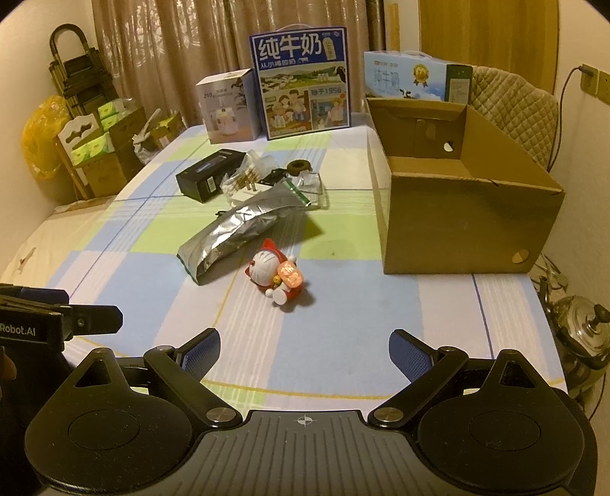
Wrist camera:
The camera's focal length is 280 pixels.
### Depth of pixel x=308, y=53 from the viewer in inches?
around 20.7 in

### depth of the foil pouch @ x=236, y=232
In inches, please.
around 13.6 in

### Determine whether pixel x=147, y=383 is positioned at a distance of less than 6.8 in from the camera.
yes

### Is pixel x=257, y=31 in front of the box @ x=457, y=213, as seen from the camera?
no

